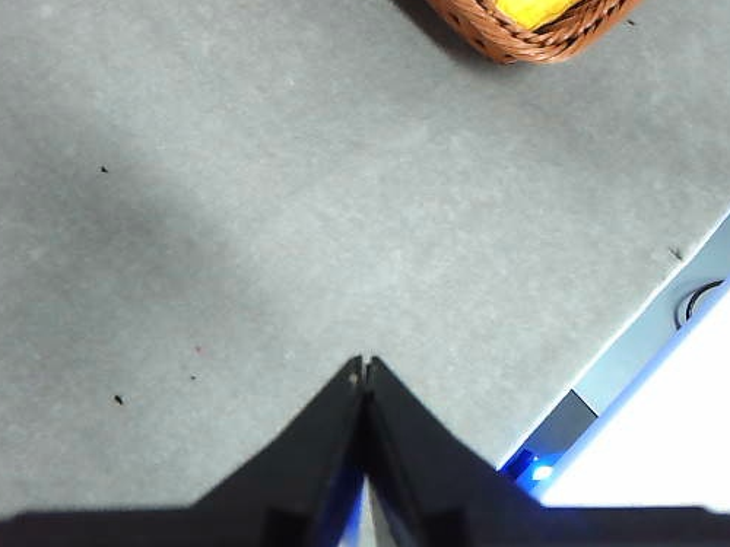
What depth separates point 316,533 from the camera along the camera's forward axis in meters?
0.080

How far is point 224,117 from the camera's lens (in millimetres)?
377

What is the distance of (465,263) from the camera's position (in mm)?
373

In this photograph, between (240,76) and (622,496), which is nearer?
(622,496)

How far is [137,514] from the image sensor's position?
5.8 cm

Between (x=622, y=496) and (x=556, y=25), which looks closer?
(x=622, y=496)

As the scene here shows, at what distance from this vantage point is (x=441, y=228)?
37.7 centimetres

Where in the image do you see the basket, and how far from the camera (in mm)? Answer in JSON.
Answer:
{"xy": [470, 16], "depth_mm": 357}

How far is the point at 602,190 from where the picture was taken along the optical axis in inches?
15.72

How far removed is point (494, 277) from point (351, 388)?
0.887ft

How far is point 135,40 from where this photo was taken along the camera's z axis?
0.383 meters

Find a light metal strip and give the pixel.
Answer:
(704, 273)

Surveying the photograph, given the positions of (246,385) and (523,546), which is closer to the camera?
(523,546)

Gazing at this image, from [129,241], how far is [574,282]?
24.6 centimetres

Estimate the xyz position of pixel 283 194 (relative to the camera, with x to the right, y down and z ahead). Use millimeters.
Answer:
(-45, -44, 369)

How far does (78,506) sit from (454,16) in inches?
12.88

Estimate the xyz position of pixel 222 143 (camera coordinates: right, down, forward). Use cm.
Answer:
(-8.1, -7.4, 37.2)

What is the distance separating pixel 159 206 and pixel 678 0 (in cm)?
37.3

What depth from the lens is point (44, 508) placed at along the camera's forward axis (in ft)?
1.009
